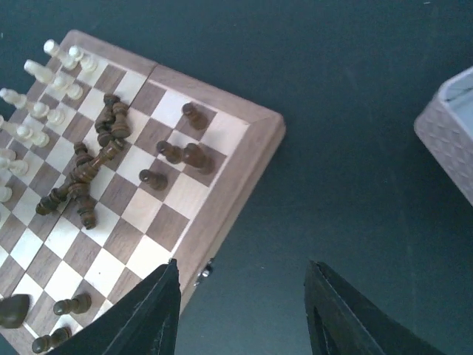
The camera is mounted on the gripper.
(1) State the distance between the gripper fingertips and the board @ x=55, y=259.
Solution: 23.9 centimeters
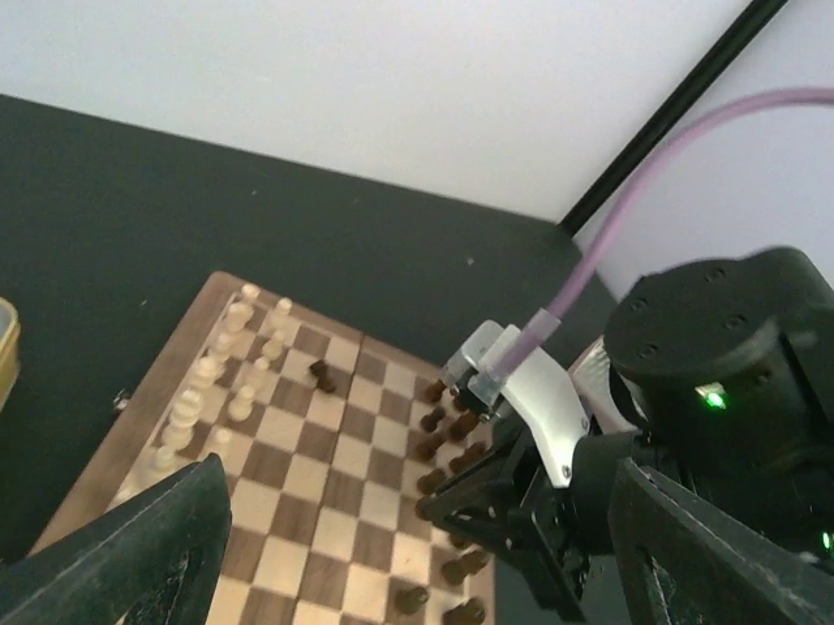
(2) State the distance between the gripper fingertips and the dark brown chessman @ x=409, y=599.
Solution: 27.5 centimeters
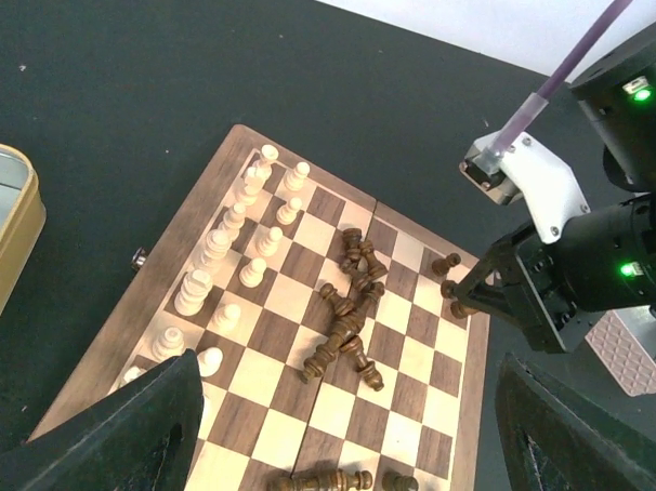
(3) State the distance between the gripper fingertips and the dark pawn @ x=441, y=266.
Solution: 30.1 centimeters
